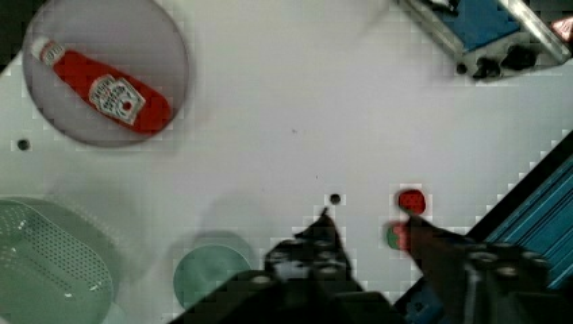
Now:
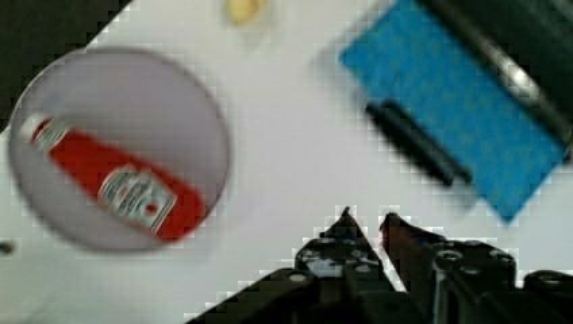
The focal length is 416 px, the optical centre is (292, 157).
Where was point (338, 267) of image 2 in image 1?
on the gripper
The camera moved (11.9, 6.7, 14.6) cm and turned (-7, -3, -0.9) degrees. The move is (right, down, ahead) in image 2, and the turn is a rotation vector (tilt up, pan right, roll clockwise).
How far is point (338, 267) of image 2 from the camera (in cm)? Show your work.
Match in image 1: it moves with the camera, so can't triangulate
Estimated depth ≈ 11.4 cm
